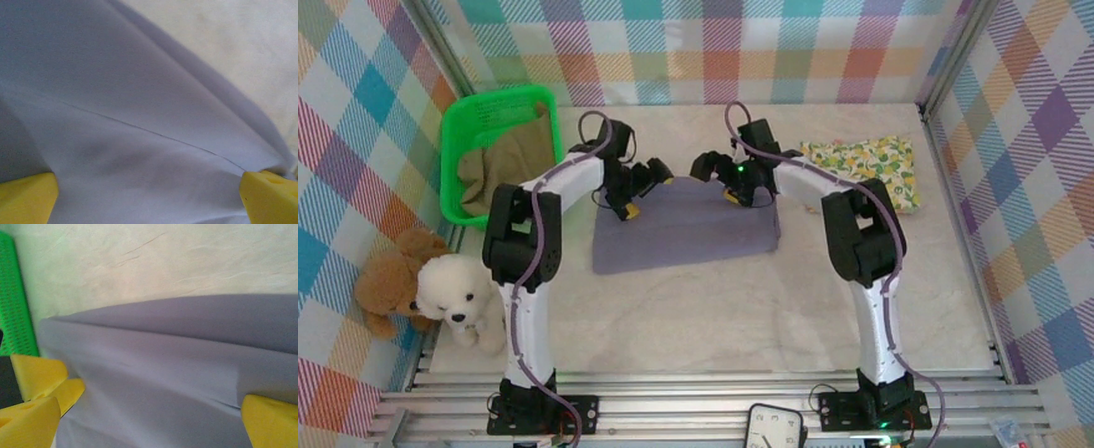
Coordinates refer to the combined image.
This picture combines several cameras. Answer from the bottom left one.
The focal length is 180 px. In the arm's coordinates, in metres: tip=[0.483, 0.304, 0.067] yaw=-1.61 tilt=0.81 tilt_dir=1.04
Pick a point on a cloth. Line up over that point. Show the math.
Cloth: at (177, 378)
Where the gripper would land: (193, 381)
Offset right in the image ≈ -0.014 m
Offset up in the image ≈ -0.001 m
Image right, in the arm's axes = (cos(yaw), sin(yaw)) = (cos(-1.61), sin(-1.61)) = (-0.039, -0.999)
Image up, in the arm's axes = (-sin(yaw), cos(yaw)) = (0.999, -0.039)
Move = offset right × image right + offset up × image up = -0.014 × (-0.039, -0.999) + (-0.001) × (0.999, -0.039) = (0.000, 0.014) m
New position = tip + move = (0.483, 0.304) + (0.000, 0.014) = (0.483, 0.318) m
Length of the move = √(0.000² + 0.014²) = 0.014 m
Lined up before moving (within 0.02 m)? 0.014 < 0.02, so yes
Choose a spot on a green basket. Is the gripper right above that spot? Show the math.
Green basket: at (14, 303)
Where the gripper would land: (193, 381)
Offset right in the image ≈ -0.362 m
Offset up in the image ≈ 0.073 m
Image right, in the arm's axes = (cos(yaw), sin(yaw)) = (cos(-1.61), sin(-1.61)) = (-0.039, -0.999)
Image up, in the arm's axes = (-sin(yaw), cos(yaw)) = (0.999, -0.039)
Move = offset right × image right + offset up × image up = -0.362 × (-0.039, -0.999) + 0.073 × (0.999, -0.039) = (0.087, 0.359) m
New position = tip + move = (0.483, 0.304) + (0.087, 0.359) = (0.570, 0.663) m
Length of the move = √(0.087² + 0.359²) = 0.369 m
Lined up (within 0.02 m)? 0.369 ≥ 0.02, so no
